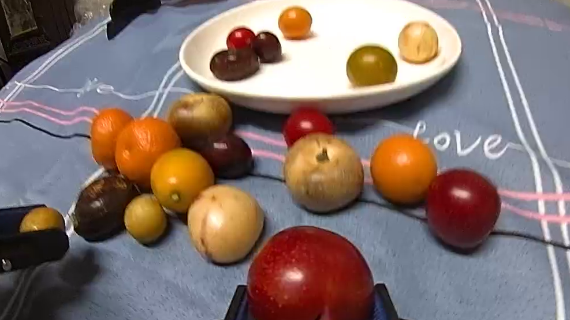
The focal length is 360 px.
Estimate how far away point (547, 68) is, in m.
0.28
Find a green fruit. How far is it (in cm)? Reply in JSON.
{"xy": [371, 64], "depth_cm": 23.6}
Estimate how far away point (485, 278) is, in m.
0.16
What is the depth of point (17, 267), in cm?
12.1
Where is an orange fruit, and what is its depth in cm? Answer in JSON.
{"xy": [403, 165], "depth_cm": 18.0}
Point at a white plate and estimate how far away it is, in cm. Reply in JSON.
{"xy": [348, 19], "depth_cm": 35.9}
